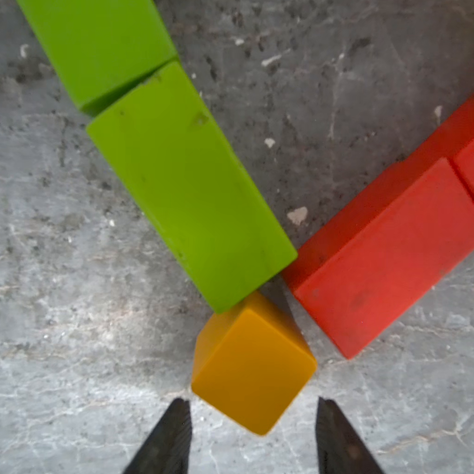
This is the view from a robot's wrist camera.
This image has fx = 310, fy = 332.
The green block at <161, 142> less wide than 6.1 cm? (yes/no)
yes
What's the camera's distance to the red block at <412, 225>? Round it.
9 cm
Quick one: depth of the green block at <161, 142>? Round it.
8 cm
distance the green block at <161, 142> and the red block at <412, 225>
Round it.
8 cm
